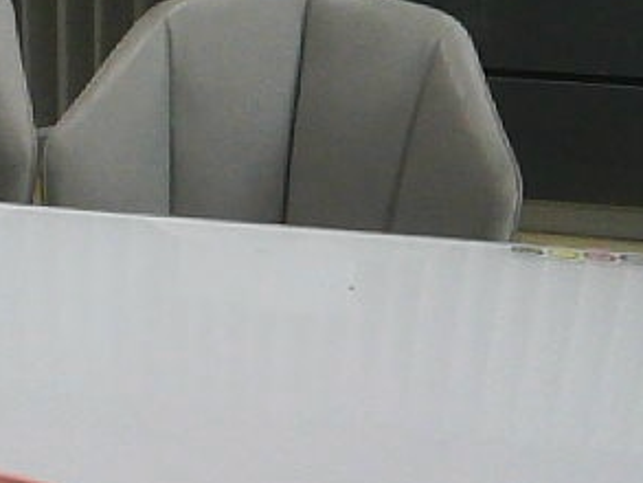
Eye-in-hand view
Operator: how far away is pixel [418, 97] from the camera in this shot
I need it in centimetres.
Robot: 108.6
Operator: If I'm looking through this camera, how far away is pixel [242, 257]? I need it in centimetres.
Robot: 79.4
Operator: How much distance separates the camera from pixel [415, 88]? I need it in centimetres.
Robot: 108.8
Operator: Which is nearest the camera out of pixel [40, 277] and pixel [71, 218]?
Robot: pixel [40, 277]
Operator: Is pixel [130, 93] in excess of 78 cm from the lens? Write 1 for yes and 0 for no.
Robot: 1
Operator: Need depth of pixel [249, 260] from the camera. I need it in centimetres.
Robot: 79.1
